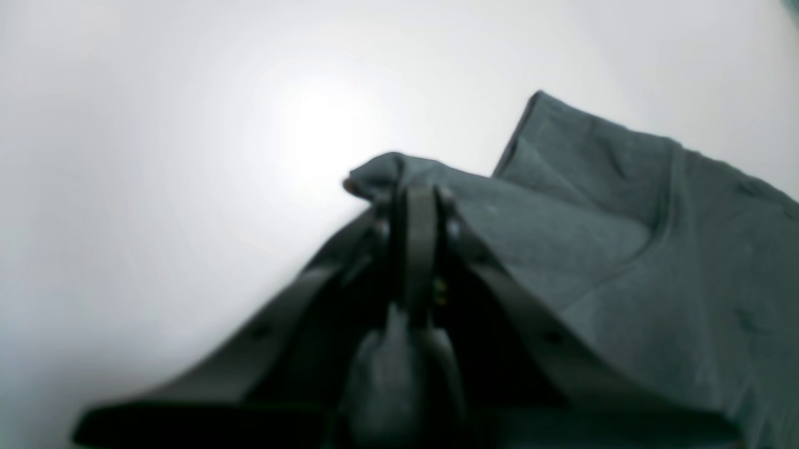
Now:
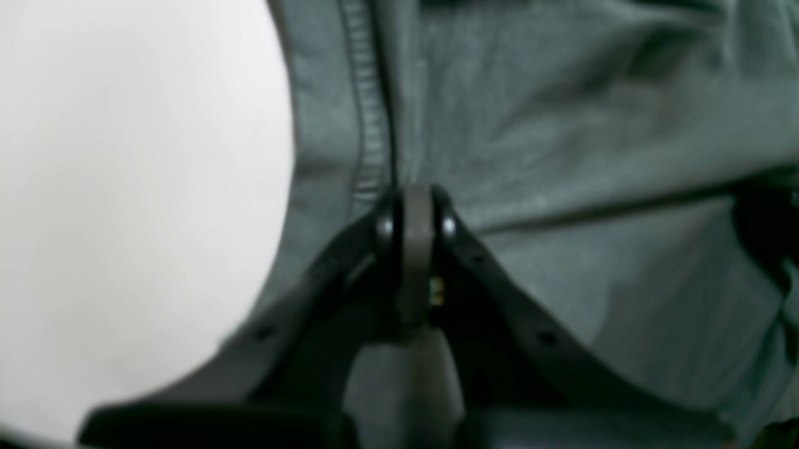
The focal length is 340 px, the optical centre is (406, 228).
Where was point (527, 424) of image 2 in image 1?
on the gripper
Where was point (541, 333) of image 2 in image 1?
on the gripper
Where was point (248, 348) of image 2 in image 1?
on the gripper
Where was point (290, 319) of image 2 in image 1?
on the gripper
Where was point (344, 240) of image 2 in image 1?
on the gripper
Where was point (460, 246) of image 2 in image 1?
on the gripper
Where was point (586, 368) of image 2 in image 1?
on the gripper
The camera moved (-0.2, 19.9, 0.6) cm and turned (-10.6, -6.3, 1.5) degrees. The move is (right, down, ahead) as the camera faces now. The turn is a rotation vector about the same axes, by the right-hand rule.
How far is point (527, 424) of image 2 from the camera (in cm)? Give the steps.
Match in image 1: it moves with the camera, so can't triangulate
Depth by eye ≈ 4.0 cm
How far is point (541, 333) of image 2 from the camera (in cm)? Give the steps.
Match in image 1: it moves with the camera, so can't triangulate
Depth by eye ≈ 6.6 cm
